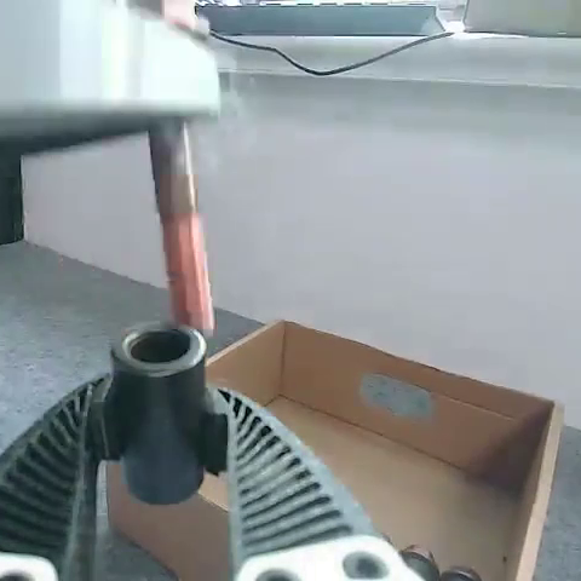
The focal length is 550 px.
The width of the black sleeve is 2.2 cm.
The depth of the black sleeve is 10.6 cm.
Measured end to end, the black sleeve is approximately 3.9 cm.
